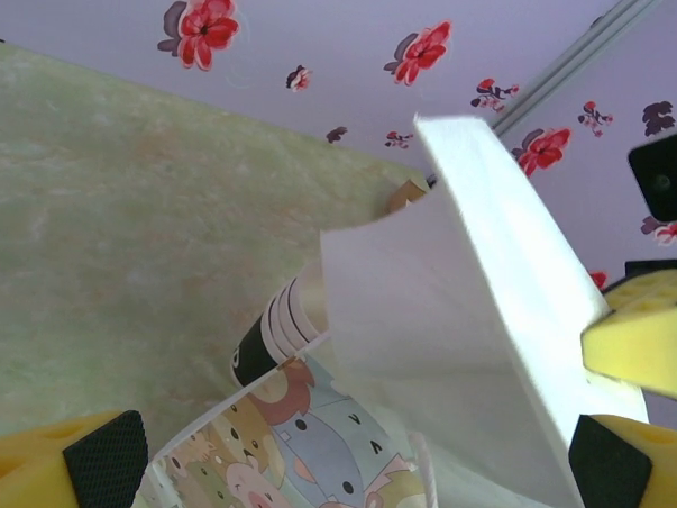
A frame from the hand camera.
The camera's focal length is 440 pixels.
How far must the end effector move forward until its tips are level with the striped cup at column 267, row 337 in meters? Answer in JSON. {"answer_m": 0.238}
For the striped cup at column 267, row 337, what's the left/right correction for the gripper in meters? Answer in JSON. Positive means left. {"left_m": 0.079}
